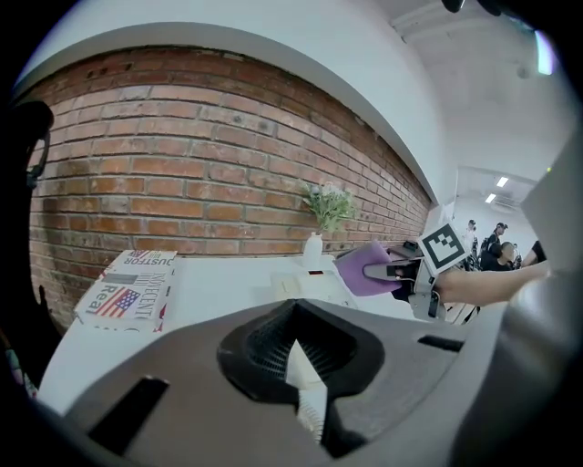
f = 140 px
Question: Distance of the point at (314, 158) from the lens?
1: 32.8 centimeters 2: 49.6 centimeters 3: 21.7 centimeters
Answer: 2

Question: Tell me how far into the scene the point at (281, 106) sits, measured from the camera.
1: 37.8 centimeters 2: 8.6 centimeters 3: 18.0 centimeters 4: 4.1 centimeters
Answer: 1

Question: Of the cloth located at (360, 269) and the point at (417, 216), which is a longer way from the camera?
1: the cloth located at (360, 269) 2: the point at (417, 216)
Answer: 2

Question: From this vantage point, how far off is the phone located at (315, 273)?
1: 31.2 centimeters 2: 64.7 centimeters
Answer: 1

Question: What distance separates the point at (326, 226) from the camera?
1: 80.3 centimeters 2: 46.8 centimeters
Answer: 2

